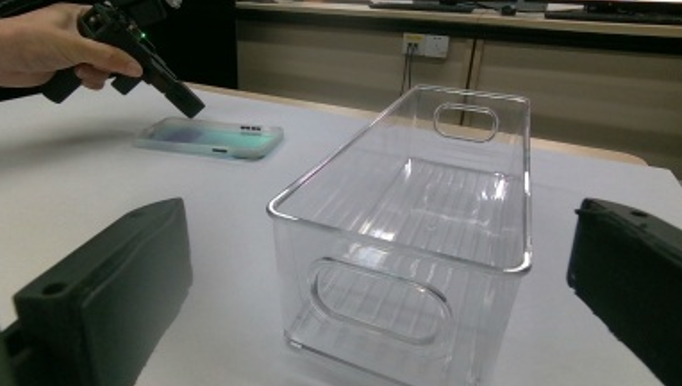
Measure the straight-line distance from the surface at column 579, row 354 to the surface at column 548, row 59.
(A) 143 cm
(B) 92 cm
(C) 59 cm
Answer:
A
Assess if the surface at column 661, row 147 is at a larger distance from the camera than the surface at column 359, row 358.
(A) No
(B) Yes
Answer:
B
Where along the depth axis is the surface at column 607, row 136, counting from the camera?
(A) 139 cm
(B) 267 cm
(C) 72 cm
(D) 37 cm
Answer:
A
